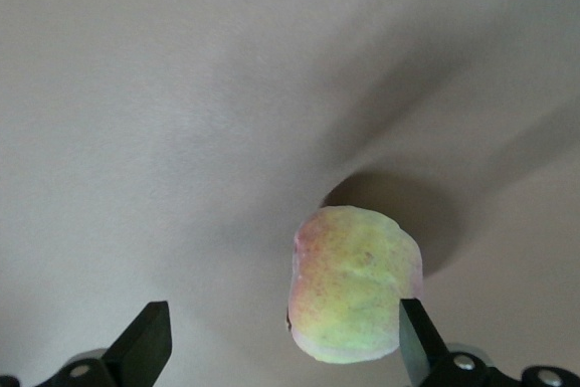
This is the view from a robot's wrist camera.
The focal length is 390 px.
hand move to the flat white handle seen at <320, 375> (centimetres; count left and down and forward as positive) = no flat white handle visible
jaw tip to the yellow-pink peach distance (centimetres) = 3.0
